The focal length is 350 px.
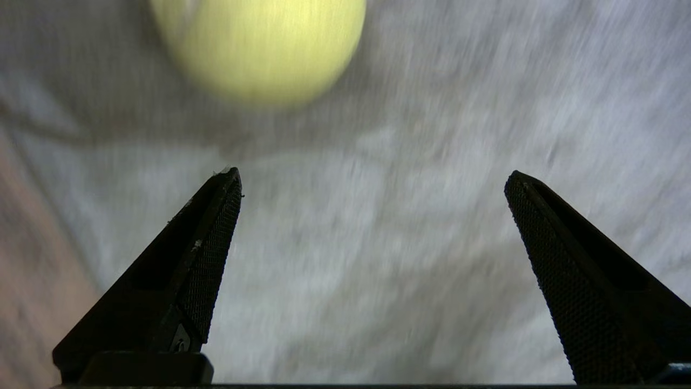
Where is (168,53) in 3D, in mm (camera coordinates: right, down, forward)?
(-81, -66, 161)

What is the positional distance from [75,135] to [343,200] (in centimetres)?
16.1

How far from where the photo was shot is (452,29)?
0.215 meters

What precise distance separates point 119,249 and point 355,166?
0.155 m

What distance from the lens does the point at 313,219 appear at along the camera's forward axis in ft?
0.851

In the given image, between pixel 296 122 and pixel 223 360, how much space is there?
222 mm

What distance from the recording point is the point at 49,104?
15.3cm

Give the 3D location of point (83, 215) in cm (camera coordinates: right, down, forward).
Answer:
(-13.9, 1.0, 18.5)

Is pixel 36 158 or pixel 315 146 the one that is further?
pixel 315 146

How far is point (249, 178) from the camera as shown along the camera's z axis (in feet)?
0.709

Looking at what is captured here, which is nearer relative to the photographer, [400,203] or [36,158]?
[36,158]

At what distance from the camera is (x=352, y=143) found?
237 millimetres

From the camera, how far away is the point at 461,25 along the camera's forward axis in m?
0.209

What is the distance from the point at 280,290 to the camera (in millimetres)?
287

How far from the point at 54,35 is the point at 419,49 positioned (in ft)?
0.599

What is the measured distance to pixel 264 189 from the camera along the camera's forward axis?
0.226m

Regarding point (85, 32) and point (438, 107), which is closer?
point (85, 32)
